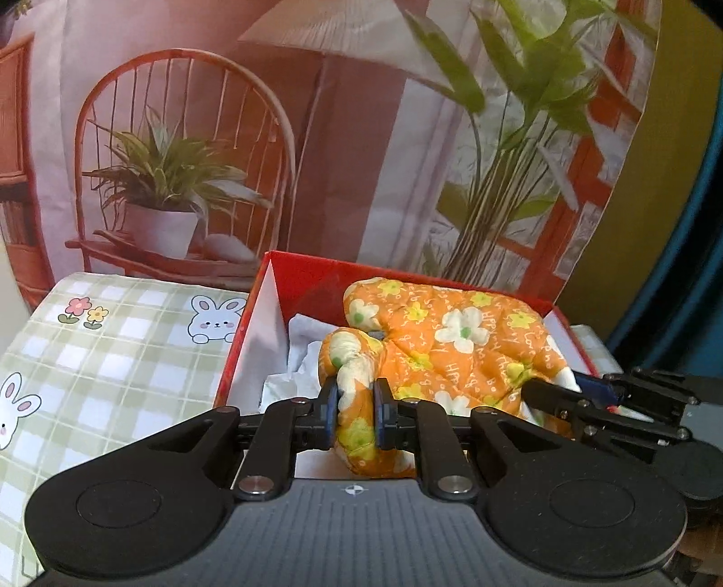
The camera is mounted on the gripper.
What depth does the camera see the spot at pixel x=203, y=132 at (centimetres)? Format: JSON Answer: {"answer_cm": 37.9}
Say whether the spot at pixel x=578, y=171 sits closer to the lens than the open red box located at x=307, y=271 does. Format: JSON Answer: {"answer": false}
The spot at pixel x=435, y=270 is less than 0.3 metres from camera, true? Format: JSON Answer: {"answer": false}
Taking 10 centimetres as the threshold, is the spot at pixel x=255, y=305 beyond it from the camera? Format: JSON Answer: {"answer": true}
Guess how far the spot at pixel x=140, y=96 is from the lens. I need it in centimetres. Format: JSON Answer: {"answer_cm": 33.2}
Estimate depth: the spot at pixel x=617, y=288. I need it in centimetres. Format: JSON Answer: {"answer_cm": 53.1}
